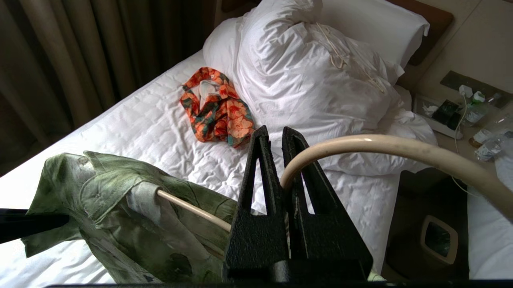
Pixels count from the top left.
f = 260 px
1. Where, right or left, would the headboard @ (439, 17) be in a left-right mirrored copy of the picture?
left
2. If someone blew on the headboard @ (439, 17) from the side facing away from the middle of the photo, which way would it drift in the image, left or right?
left
